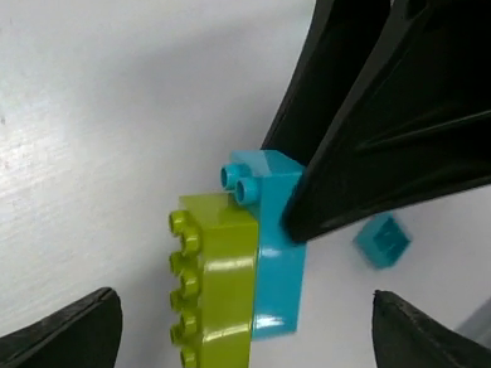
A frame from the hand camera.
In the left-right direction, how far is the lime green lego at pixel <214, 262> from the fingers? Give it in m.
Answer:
Around 0.010 metres left.
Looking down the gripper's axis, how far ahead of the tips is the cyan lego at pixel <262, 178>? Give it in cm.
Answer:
Estimated 3.7 centimetres.
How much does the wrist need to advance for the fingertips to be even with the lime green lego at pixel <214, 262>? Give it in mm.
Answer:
16 millimetres more.
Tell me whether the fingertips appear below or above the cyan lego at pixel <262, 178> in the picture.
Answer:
The fingertips appear below the cyan lego at pixel <262, 178> in the picture.
